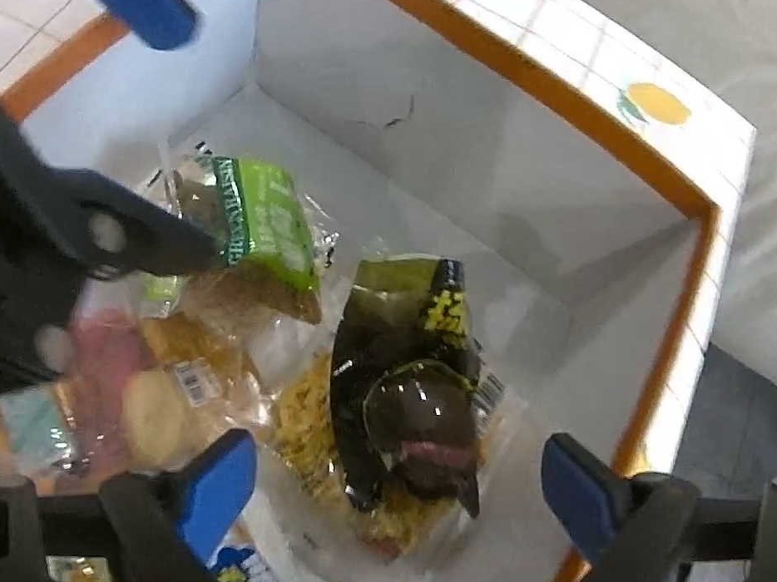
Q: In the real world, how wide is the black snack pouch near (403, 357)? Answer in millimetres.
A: approximately 53 mm
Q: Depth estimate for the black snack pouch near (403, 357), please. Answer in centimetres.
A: approximately 22.1 cm
